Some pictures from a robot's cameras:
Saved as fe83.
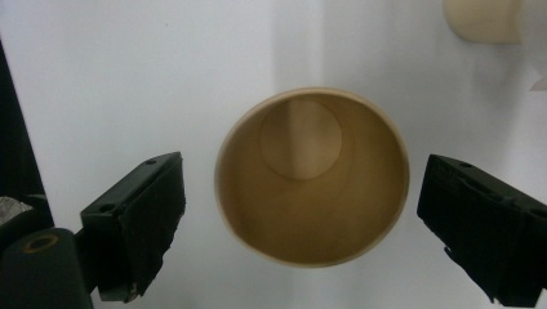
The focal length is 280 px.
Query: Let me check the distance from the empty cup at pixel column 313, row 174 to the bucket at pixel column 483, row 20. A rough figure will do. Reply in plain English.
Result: distance from the empty cup at pixel column 313, row 174 to the bucket at pixel column 483, row 20 is roughly 12 cm
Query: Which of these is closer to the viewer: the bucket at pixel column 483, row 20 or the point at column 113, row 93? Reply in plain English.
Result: Out of the bucket at pixel column 483, row 20 and the point at column 113, row 93, closest to the camera is the bucket at pixel column 483, row 20.
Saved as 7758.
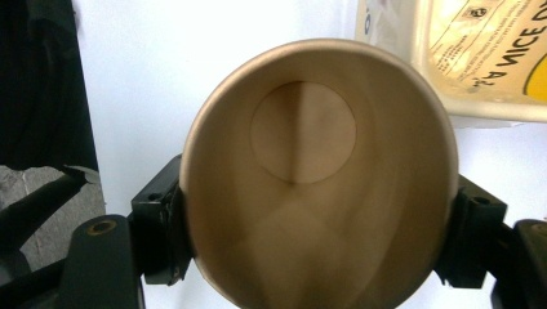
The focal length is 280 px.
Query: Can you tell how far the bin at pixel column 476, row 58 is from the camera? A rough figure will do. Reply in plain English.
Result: From the look of it, the bin at pixel column 476, row 58 is 24 cm from the camera.
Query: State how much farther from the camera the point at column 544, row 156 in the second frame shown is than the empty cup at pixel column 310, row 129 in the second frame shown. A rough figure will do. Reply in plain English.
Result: The distance from the camera to the point at column 544, row 156 in the second frame shown exceeds that to the empty cup at pixel column 310, row 129 in the second frame shown by 15 cm.
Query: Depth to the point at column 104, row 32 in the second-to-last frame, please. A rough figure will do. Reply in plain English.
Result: From where the picture was taken, the point at column 104, row 32 in the second-to-last frame is about 17 cm away.
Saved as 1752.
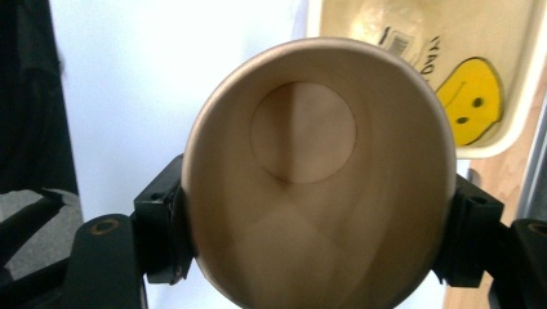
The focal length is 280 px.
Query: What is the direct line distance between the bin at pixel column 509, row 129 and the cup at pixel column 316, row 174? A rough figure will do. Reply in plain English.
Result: The vector from the bin at pixel column 509, row 129 to the cup at pixel column 316, row 174 has a length of 16 cm.
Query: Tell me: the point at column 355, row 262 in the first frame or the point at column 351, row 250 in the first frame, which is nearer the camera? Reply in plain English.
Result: Comparing the point at column 355, row 262 in the first frame and the point at column 351, row 250 in the first frame, the smaller distance from the camera belongs to the point at column 351, row 250 in the first frame.
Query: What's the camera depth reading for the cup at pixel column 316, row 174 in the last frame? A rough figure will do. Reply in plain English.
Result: Relative to the camera, the cup at pixel column 316, row 174 in the last frame sits at a depth of 15 cm.
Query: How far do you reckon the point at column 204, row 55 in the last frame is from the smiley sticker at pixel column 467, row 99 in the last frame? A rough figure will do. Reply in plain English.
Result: The estimated distance from the smiley sticker at pixel column 467, row 99 in the last frame to the point at column 204, row 55 in the last frame is 26 cm.
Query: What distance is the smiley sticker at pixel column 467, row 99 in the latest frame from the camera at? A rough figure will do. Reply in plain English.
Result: The camera's distance to the smiley sticker at pixel column 467, row 99 in the latest frame comes out to 24 cm.
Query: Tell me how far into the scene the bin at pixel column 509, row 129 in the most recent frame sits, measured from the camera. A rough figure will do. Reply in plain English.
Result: In camera coordinates, the bin at pixel column 509, row 129 in the most recent frame has a depth of 20 cm.
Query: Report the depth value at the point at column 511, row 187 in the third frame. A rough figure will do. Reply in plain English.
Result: The point at column 511, row 187 in the third frame is at a depth of 39 cm.
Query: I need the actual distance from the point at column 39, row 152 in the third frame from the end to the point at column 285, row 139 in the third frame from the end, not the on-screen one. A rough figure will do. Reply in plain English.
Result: A string stretched from the point at column 39, row 152 in the third frame from the end to the point at column 285, row 139 in the third frame from the end would measure 17 cm.
